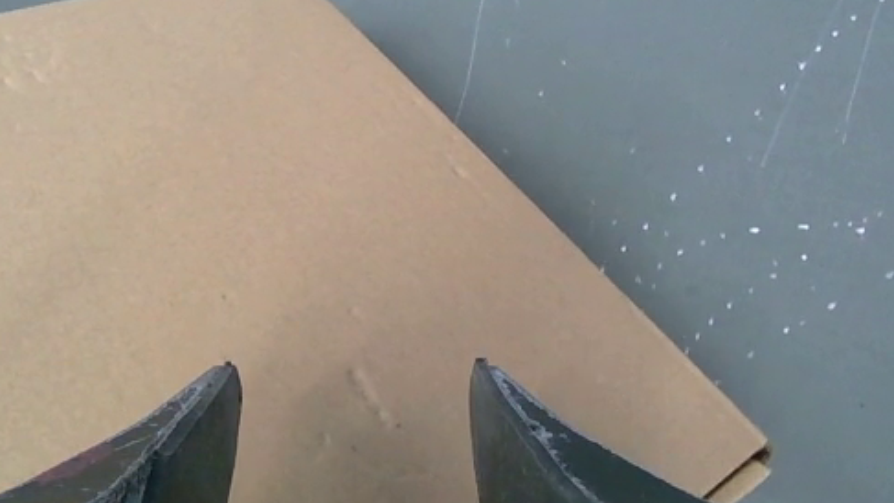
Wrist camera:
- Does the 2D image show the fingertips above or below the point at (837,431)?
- above
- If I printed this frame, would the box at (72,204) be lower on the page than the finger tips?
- no
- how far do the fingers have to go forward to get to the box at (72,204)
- 65 mm
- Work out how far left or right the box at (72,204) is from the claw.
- 79 mm left
